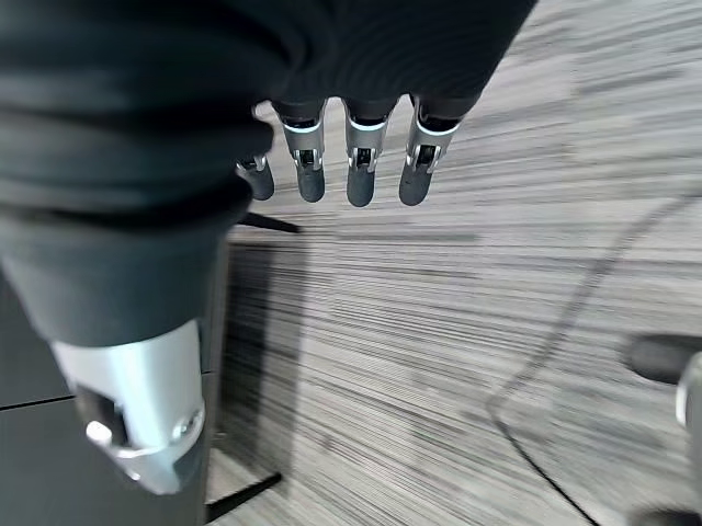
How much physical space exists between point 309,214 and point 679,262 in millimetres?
670

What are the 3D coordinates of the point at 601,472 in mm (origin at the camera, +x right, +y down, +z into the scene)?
(380, 275, 494)

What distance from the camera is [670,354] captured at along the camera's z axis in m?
0.438

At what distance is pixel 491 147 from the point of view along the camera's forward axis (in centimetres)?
60.0

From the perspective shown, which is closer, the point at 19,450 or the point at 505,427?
the point at 19,450

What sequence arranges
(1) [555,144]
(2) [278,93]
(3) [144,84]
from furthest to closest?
(1) [555,144], (2) [278,93], (3) [144,84]

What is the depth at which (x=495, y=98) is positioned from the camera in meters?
0.600

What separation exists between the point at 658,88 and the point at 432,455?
26.17 inches

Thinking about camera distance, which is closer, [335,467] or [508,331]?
[508,331]

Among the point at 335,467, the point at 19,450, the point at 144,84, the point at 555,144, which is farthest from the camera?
the point at 335,467

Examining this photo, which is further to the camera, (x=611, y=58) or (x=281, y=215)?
(x=281, y=215)

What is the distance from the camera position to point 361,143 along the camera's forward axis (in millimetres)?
147

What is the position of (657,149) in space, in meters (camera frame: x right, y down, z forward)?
(0.438, -0.176, 0.470)

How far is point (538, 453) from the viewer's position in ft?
1.780

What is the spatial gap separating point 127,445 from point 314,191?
13.9 cm

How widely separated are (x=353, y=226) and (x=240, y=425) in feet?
2.171

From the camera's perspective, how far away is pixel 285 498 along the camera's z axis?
87.9 cm

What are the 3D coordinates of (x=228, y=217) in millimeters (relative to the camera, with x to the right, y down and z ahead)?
(-19, -11, 64)

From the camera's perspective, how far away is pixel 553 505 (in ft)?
1.732

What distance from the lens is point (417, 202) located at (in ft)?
0.567

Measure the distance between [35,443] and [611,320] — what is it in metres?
0.814

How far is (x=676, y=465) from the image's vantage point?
1.464 feet

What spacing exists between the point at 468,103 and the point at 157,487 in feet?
0.418
